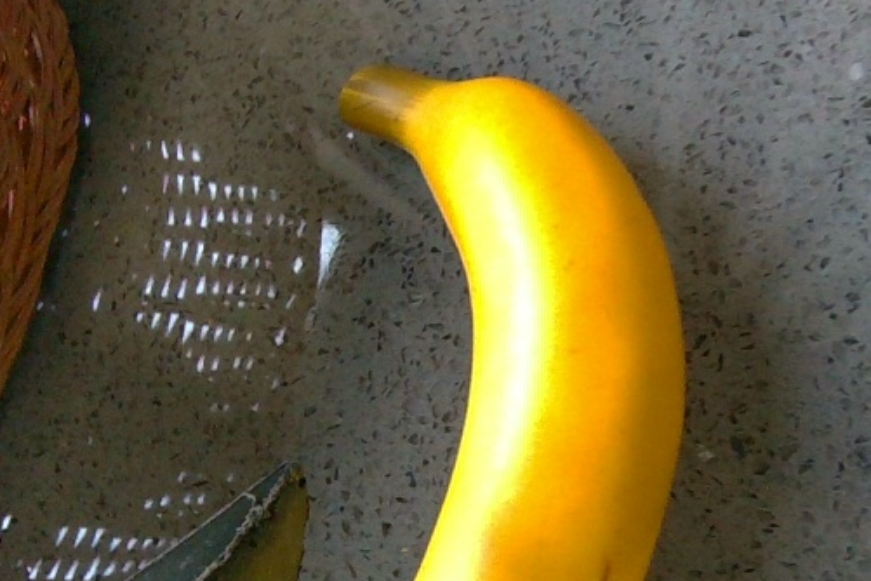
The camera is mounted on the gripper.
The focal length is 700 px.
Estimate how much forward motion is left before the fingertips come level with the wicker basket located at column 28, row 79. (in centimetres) 9.7 centimeters
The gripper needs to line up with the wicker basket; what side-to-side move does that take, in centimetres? Left by 13.1 centimeters
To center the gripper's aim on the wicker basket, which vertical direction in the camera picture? Up
